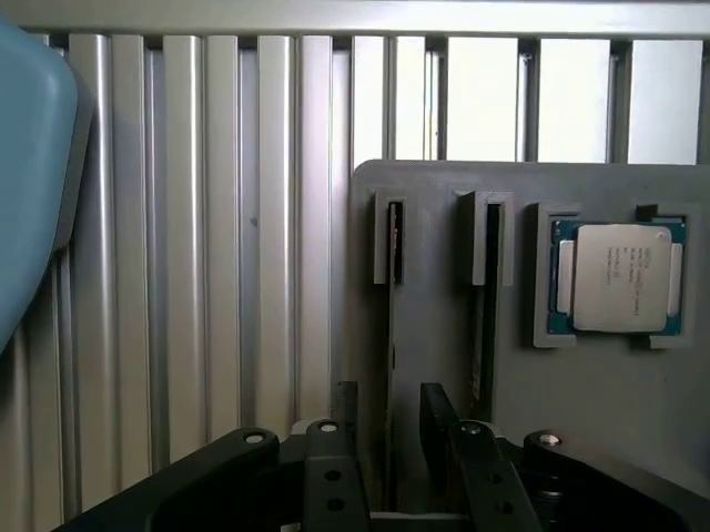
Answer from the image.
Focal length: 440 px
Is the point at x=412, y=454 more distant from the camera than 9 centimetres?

Yes.

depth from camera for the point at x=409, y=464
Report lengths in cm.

I'd estimate 18.6 centimetres.

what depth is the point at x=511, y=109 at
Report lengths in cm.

Roughly 18.6 centimetres from the viewpoint.

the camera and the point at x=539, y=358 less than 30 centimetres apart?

Yes.

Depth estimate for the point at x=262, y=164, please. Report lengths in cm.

It's about 18.8 centimetres away.

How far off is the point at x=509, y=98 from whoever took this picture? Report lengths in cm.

Roughly 18.6 centimetres from the viewpoint.

